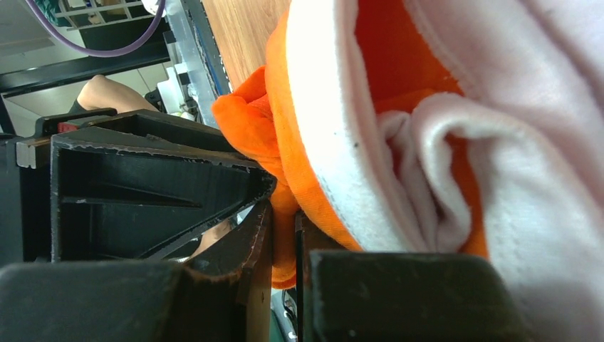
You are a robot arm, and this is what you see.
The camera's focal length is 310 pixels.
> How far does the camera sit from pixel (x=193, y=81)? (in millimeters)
approx. 715 millimeters
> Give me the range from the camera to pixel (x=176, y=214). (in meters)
approx. 0.131 meters
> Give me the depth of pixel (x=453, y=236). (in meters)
approx. 0.067 meters
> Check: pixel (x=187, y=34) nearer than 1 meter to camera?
yes
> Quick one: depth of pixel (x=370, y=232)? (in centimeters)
approx. 6.6 centimeters
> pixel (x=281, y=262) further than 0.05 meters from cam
yes
